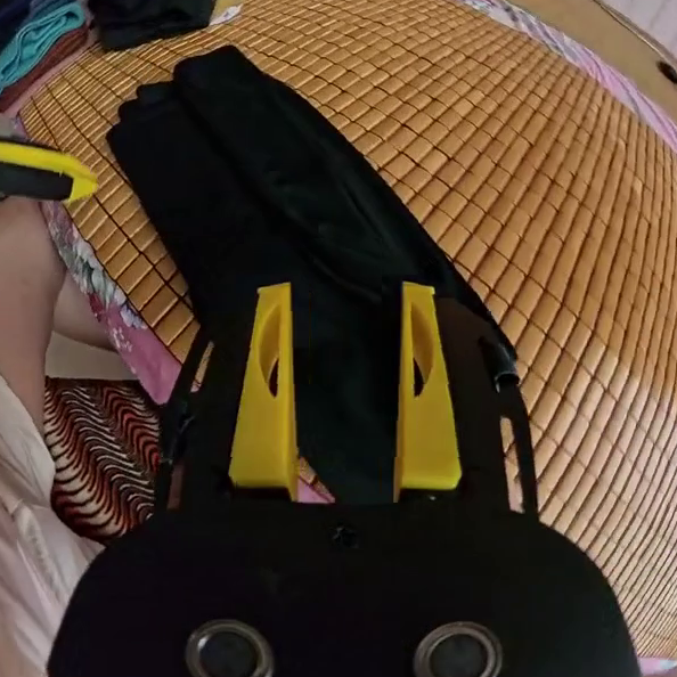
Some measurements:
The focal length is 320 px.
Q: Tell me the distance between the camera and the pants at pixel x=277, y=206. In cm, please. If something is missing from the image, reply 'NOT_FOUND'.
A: About 28.0 cm.
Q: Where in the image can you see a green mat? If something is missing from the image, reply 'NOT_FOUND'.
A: NOT_FOUND
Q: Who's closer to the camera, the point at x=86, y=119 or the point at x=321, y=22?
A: The point at x=86, y=119.
